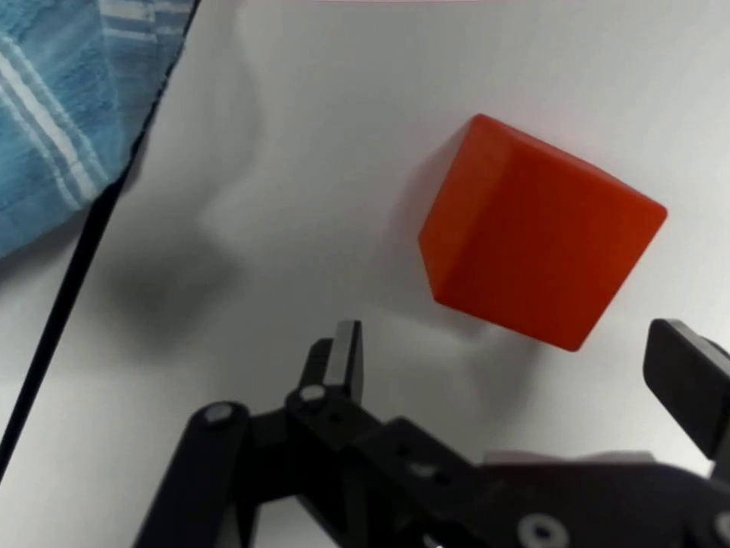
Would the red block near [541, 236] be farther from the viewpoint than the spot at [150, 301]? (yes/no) No
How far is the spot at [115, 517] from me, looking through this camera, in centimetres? 25.0
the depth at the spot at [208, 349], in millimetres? 211
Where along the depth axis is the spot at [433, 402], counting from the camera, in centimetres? 22.3
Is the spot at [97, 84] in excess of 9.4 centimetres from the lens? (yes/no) Yes
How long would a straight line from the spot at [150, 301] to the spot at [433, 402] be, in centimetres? 12.1
